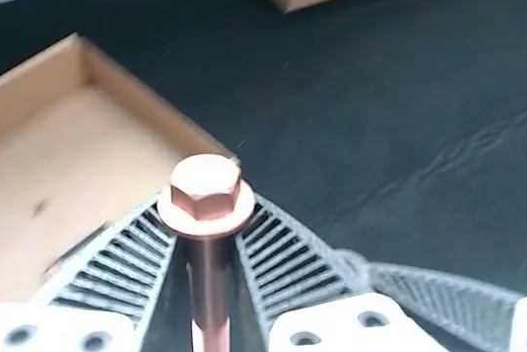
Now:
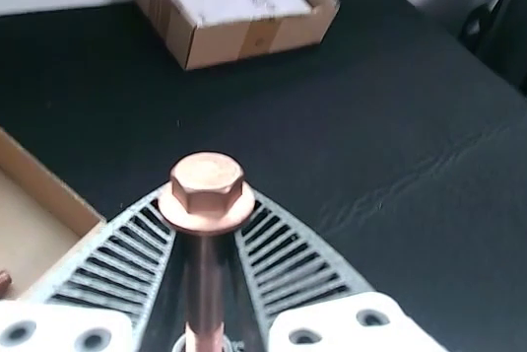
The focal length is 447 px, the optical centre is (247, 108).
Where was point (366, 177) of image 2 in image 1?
[484, 111]
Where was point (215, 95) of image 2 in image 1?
[317, 36]
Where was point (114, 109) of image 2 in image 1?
[222, 57]
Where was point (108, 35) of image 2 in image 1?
out of view
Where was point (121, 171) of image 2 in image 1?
[235, 114]
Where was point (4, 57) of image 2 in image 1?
[121, 16]
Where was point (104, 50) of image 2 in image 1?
[207, 1]
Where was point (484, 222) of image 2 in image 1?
out of view
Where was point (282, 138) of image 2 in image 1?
[389, 75]
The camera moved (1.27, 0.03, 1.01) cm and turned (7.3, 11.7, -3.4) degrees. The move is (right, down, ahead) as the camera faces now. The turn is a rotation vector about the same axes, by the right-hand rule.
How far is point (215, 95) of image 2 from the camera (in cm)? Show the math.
Match in image 1: (317, 36)
Lens distortion: small
With the camera's turn undone = (317, 36) rotated by (-7.3, -11.7, 3.4) degrees = (227, 96)
Parallax in x = 227 − 215 = 12 px
Pixels from centre = 227 − 247 = -20 px
Depth = (focal length × move right − pixels from centre × move ahead) / parallax = (447 × 1.27 − (-20) × 1.01) / 12 = (567.69 − (-20.2)) / 12 = 587.89 / 12 = 49.0 cm
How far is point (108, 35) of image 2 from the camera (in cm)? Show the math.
Match in image 1: out of view, so can't triangulate
Depth ≈ 51.6 cm
